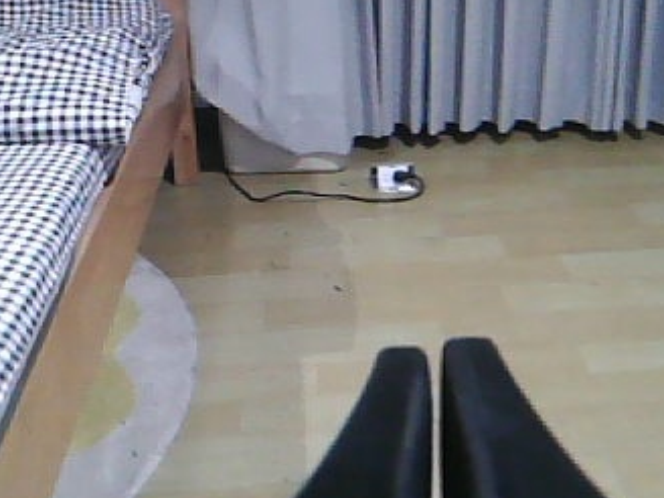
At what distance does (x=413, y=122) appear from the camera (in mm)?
2800

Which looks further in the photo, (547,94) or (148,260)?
(547,94)

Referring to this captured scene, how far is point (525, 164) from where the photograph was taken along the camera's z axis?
2.689 meters

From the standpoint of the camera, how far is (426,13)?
2.672 metres

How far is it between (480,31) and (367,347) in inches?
46.42

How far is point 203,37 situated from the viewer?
2528 mm

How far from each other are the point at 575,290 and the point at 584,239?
9.90 inches

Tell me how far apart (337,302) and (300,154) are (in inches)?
27.19

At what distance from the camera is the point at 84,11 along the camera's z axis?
7.063ft

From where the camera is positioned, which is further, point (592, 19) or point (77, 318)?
point (592, 19)

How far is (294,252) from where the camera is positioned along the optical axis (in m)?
2.276

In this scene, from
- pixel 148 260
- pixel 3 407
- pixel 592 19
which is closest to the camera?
pixel 3 407

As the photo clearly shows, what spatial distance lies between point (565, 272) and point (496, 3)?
926mm

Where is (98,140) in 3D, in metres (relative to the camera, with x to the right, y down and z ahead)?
(-0.359, -0.169, 1.581)

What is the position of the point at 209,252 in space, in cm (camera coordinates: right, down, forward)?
(-27.3, 0.5, 229.0)

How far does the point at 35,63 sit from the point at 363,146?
1314 millimetres

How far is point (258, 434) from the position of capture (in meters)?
1.686

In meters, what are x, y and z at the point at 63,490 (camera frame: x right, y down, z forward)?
(-0.393, 0.355, 1.577)

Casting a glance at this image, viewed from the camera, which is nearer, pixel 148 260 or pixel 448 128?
pixel 148 260

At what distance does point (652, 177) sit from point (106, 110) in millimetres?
1558

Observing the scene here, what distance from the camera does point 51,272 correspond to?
4.195 ft

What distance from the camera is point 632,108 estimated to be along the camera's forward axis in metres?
2.810

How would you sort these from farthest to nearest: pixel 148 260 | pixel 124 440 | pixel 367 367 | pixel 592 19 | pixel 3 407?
1. pixel 592 19
2. pixel 148 260
3. pixel 367 367
4. pixel 124 440
5. pixel 3 407
